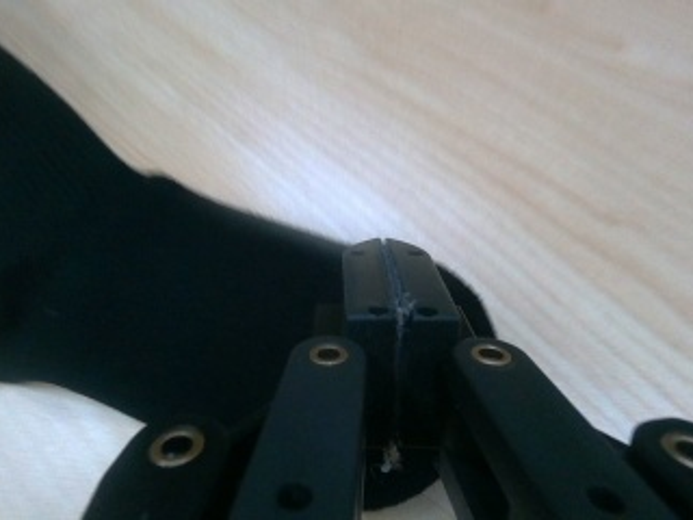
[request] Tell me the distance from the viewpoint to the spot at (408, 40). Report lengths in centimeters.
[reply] 22.2
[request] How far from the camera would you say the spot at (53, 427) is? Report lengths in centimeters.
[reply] 13.6
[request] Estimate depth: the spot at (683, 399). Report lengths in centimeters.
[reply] 14.7
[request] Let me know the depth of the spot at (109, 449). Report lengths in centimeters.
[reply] 13.3
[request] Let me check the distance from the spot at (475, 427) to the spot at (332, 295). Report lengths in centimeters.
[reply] 9.3
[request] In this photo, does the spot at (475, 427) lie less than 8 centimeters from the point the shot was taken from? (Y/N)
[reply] Y.
